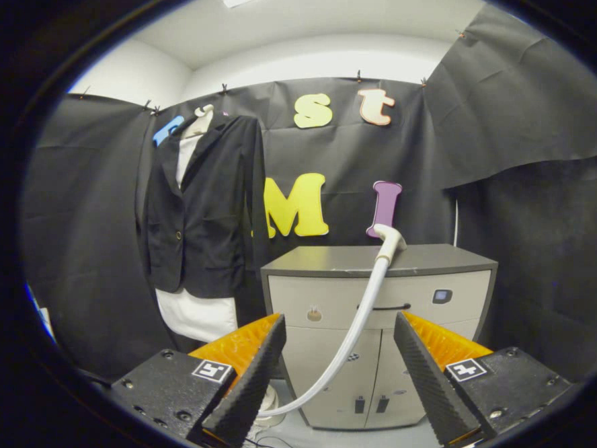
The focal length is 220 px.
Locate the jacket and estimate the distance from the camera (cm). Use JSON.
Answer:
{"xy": [203, 214], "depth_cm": 56.1}

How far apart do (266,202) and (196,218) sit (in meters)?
0.424

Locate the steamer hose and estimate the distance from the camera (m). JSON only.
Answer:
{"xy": [358, 323], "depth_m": 0.330}

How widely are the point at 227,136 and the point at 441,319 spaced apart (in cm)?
79.8

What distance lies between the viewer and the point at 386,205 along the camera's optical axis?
0.918 metres

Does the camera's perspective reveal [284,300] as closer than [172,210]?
Yes

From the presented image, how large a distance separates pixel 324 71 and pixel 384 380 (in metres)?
1.602

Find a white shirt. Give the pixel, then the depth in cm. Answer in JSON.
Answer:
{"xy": [197, 315], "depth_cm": 53.1}

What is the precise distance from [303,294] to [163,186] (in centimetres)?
57.8

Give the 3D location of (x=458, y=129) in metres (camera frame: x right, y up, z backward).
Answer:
(0.598, 0.446, -0.595)

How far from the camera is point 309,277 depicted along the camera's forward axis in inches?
17.12

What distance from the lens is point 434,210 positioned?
828mm

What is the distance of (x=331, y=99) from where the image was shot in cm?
93.5

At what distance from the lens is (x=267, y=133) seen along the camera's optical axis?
3.208ft

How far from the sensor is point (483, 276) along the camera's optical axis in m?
0.324

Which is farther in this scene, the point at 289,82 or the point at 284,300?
the point at 289,82

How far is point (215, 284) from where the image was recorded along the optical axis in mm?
534

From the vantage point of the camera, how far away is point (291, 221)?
962mm

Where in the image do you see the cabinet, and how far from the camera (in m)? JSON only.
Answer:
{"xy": [444, 262], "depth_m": 0.384}

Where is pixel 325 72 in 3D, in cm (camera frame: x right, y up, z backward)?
(9.0, 99.4, -93.6)
